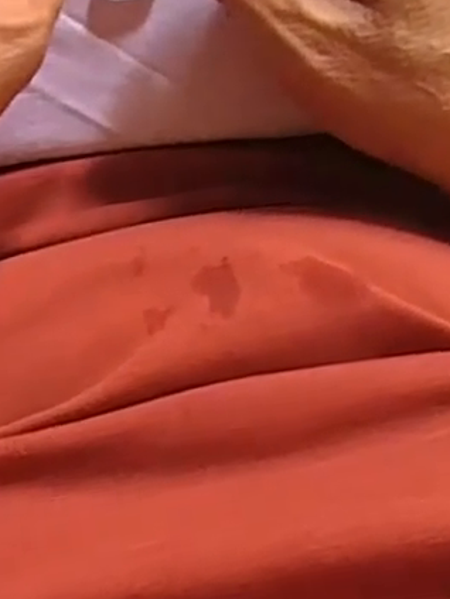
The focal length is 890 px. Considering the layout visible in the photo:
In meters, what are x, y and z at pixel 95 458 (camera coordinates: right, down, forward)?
(-0.031, 0.037, 0.212)

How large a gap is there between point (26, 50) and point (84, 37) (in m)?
0.088

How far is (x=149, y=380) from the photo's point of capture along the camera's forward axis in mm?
220

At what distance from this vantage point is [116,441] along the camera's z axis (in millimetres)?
214

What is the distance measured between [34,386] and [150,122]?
0.116m

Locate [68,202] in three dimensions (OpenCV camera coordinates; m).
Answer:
(-0.052, -0.032, 0.291)

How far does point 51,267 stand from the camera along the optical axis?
0.787 ft

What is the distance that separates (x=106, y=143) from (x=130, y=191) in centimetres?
2.6

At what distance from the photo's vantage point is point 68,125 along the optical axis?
0.305 metres

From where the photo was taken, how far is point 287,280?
0.227m

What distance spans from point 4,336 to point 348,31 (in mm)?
121

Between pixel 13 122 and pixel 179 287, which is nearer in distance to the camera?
pixel 179 287

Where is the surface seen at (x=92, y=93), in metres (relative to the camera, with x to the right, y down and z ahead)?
(-0.046, -0.072, 0.303)

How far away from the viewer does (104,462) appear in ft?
0.692

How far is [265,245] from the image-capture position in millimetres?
236

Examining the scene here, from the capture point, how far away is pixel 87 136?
30.5 centimetres

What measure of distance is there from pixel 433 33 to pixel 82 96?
0.420 ft

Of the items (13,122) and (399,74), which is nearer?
(399,74)

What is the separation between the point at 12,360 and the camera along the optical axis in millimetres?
229
